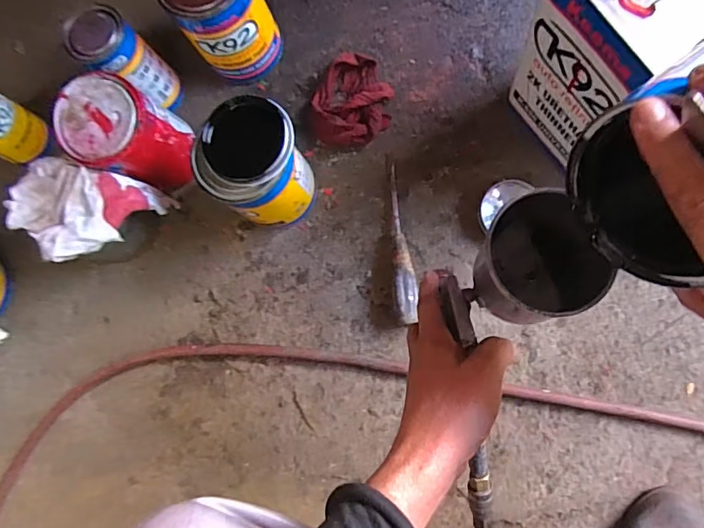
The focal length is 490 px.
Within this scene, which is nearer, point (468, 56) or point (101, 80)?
point (101, 80)

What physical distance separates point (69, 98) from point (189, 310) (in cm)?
27.9

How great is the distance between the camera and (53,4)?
3.045 ft

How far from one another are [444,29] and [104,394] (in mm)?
665

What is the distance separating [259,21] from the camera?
0.626m

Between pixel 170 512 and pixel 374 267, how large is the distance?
375mm

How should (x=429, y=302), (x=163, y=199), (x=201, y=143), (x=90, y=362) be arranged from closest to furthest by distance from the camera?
(x=429, y=302), (x=201, y=143), (x=163, y=199), (x=90, y=362)

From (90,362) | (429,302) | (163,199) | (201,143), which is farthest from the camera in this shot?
(90,362)

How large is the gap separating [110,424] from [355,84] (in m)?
0.558

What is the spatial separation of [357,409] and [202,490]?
225mm

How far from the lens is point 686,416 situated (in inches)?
21.43

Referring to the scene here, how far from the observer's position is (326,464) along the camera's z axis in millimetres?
612

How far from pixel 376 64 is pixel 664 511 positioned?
638 mm

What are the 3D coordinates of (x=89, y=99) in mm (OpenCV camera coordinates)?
(-290, -183, 588)

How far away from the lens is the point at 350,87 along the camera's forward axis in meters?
0.669

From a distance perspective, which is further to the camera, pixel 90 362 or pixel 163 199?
pixel 90 362

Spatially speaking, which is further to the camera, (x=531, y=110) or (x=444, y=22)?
(x=444, y=22)

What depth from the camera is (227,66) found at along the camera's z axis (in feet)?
2.204

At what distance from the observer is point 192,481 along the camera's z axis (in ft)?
2.107

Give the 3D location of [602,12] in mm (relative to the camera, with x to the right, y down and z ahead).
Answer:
(197, -196, 376)

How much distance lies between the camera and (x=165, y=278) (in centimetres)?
68.4

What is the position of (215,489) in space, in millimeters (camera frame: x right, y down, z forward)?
(-171, 288, 638)

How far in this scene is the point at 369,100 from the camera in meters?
0.634
